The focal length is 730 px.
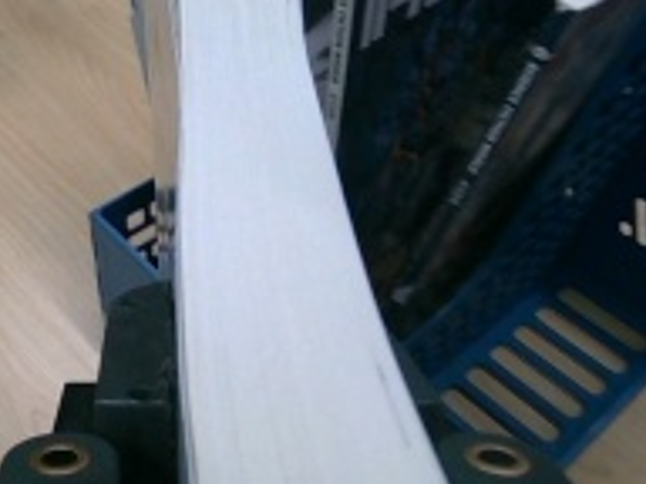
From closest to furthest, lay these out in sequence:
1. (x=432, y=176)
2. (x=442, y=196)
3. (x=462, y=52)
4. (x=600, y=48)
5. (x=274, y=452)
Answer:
(x=274, y=452) < (x=600, y=48) < (x=462, y=52) < (x=432, y=176) < (x=442, y=196)

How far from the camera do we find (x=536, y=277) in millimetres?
483

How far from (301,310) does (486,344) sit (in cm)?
40.5

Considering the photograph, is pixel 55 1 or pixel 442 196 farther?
pixel 55 1

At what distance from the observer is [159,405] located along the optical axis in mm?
78

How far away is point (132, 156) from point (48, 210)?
0.082 meters

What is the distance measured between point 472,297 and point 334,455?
1.122 ft

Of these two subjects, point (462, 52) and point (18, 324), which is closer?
point (462, 52)

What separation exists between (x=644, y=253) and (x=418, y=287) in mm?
208

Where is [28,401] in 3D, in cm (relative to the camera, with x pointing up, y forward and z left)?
(-9.3, 39.7, 17.0)

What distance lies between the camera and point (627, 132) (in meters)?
0.420

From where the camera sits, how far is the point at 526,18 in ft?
1.352

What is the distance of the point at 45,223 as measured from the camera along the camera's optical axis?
0.493 m

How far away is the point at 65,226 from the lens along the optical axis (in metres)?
0.492

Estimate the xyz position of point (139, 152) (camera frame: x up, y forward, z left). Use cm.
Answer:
(6.9, 55.3, 14.1)

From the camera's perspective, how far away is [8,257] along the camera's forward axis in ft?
1.529

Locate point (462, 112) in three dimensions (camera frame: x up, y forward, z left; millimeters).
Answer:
(67, 414, -70)

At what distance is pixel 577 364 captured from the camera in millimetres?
473

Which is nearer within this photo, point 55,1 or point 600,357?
point 600,357

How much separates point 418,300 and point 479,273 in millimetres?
57

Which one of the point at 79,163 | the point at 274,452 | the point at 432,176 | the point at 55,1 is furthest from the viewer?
the point at 55,1

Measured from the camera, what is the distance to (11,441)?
37.8 cm

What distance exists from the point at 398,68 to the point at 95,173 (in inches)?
11.26
